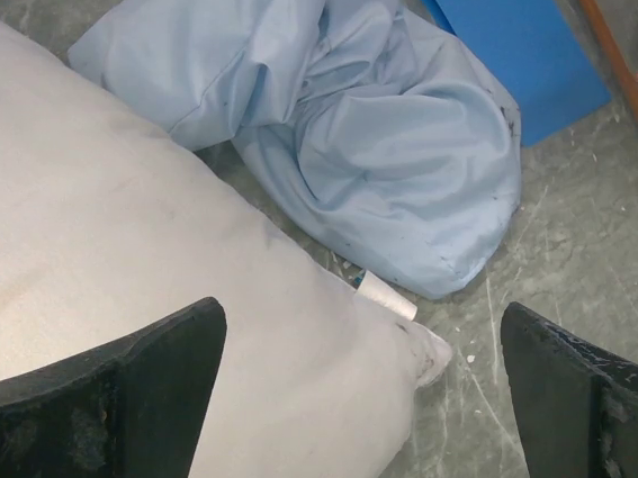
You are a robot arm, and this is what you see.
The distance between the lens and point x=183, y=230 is 26.5 cm.
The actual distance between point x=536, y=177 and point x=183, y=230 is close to 39.3 cm.
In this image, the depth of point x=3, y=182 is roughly 23.4 cm.
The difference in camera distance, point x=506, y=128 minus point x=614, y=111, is -14.3 cm.
